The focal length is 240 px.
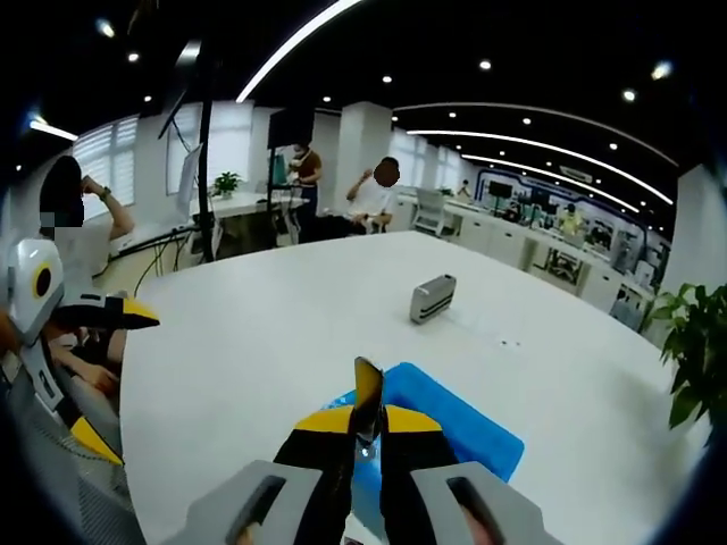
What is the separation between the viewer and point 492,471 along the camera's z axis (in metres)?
0.17

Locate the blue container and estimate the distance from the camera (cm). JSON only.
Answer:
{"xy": [454, 426], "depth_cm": 21.4}

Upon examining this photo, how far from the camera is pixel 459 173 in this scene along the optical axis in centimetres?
530.0

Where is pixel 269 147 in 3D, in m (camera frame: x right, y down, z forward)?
(-0.794, -1.172, 1.609)

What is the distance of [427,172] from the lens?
511.8cm

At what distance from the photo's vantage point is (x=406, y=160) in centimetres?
473.5

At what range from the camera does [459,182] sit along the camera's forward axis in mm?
5303

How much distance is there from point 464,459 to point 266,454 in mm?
204

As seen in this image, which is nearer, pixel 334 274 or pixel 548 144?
pixel 334 274

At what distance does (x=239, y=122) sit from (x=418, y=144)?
3867mm

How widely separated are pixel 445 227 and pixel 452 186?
3.39m

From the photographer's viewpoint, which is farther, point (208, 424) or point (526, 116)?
point (526, 116)

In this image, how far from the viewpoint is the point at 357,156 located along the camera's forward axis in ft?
10.49

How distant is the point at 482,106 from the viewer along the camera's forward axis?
2610mm

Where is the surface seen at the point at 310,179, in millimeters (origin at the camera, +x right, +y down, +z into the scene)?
(-547, -1076, 2146)

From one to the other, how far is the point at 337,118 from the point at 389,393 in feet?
15.91

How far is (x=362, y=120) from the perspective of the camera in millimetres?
2929

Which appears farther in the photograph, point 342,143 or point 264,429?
point 342,143

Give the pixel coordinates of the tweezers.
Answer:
(367,397)
